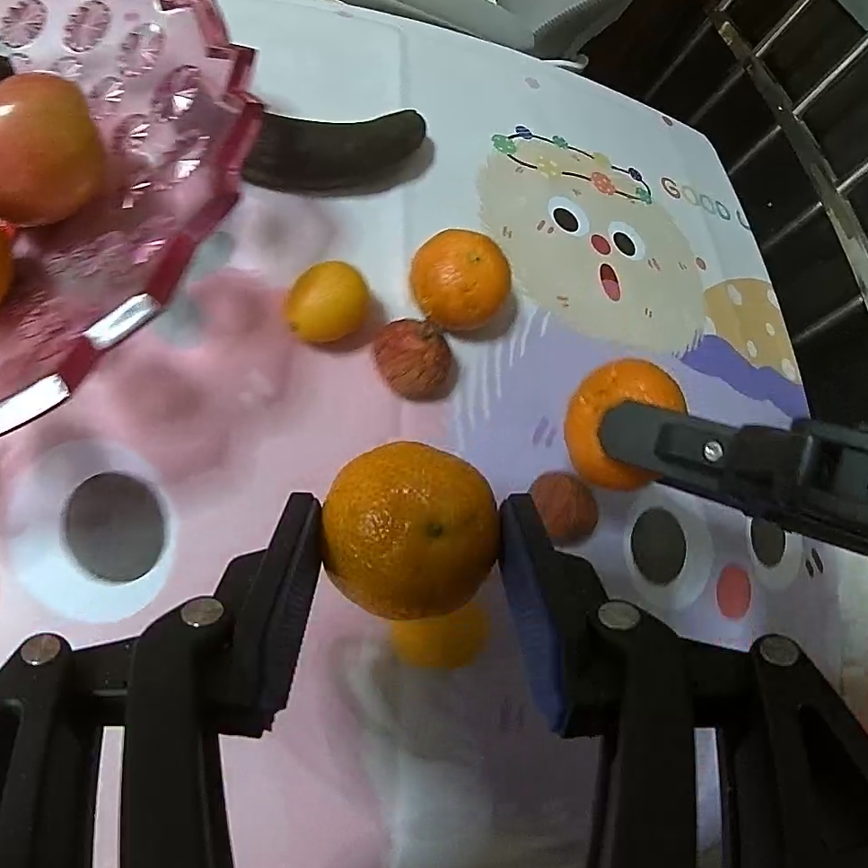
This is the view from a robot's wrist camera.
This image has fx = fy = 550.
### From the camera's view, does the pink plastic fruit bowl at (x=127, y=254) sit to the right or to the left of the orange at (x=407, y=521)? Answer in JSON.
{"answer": "left"}

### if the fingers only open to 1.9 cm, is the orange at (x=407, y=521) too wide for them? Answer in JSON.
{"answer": true}

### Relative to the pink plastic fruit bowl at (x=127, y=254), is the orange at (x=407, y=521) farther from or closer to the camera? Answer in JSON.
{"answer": "closer"}

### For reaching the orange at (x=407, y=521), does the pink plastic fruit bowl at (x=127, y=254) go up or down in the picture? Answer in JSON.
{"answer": "down"}

